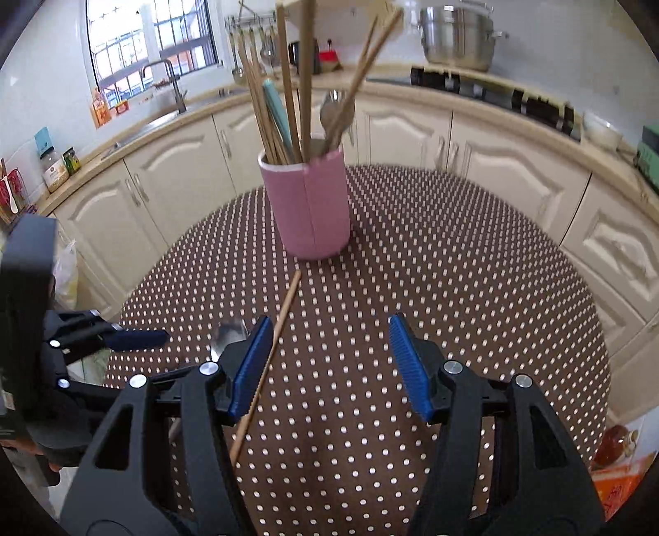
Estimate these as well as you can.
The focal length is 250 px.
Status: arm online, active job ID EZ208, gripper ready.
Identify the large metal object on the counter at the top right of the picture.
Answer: A cooking pot
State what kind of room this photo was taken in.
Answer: A kitchen
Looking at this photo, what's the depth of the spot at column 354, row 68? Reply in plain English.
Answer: It's 130.2 centimeters away.
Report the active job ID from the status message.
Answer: The active job ID is EZ208.
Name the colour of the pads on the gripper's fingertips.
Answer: Blue
